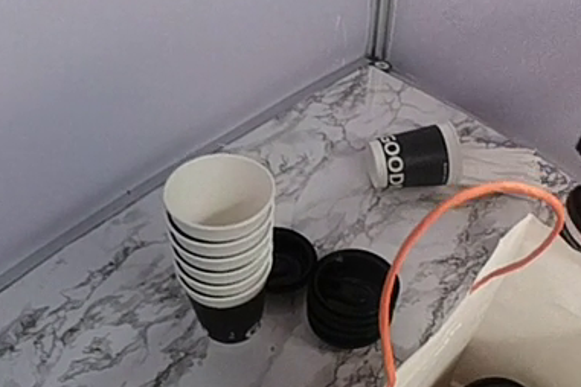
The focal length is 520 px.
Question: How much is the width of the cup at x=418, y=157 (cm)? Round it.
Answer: ~7 cm

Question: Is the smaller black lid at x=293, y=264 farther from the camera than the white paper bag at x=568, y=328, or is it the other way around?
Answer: the smaller black lid

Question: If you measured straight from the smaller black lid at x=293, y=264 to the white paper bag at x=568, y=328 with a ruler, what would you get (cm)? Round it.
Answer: ~34 cm

